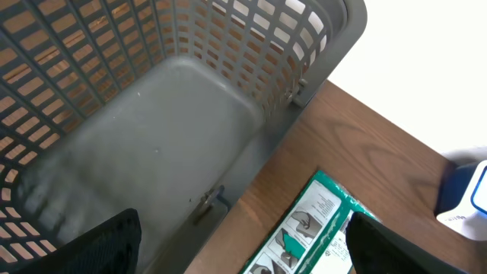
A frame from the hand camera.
what correction lines the end effector up with the grey basket at (81, 46)? horizontal and vertical Answer: 212 mm to the left; 39 mm up.
Robot self-check: advance 100 mm in gripper direction; still short of the grey basket at (81, 46)? Answer: Yes.
